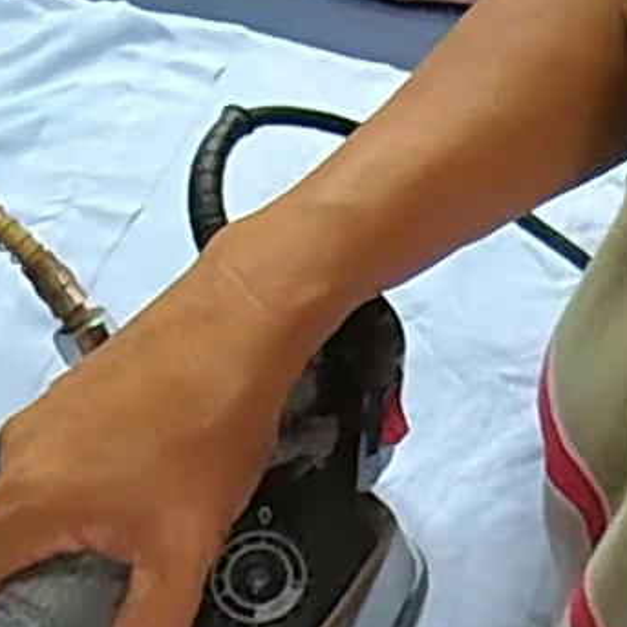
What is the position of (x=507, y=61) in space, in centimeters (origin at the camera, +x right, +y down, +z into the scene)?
(6.0, -7.8, 35.1)

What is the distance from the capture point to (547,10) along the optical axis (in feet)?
1.162

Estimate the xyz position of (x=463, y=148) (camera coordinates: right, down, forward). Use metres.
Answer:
(0.045, -0.049, 0.345)

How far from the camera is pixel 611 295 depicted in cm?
30.6

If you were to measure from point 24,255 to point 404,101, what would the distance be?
138mm

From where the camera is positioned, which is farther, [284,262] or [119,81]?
[119,81]

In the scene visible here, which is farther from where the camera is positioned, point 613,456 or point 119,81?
point 119,81

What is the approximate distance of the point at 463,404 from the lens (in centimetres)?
51.9

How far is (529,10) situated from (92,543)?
0.205 meters

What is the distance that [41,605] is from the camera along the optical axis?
315 millimetres

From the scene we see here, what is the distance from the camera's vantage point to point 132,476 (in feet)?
1.029

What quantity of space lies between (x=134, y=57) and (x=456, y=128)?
0.401 m

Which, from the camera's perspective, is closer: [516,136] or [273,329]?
[273,329]

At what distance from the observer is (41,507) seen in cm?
31.5

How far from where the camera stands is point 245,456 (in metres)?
0.319

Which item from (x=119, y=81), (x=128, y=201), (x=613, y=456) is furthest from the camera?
(x=119, y=81)

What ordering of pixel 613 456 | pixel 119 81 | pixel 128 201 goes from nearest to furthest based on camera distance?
1. pixel 613 456
2. pixel 128 201
3. pixel 119 81

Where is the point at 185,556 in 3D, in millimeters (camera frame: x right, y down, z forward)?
(-34, 64, 321)

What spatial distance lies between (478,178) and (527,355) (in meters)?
0.205

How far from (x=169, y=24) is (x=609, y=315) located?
48.7cm

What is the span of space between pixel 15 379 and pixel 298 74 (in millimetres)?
268

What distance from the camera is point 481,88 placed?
35.0 centimetres

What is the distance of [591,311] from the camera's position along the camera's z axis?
31.9cm
